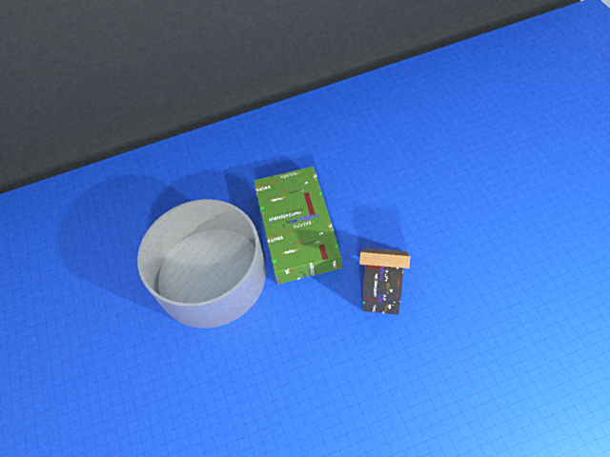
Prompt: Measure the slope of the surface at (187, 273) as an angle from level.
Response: around 0 degrees

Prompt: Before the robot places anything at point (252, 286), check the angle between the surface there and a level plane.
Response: around 89 degrees

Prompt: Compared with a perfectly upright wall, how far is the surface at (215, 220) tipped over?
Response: around 2 degrees

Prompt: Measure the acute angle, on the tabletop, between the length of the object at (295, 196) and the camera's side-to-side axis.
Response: around 77 degrees

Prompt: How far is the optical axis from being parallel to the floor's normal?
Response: around 32 degrees

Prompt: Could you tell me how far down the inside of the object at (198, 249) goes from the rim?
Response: around 83 mm

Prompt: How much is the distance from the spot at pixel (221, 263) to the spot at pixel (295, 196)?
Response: around 172 mm

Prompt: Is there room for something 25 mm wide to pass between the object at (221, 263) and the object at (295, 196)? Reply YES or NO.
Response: NO

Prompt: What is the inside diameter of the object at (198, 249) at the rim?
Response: around 182 mm

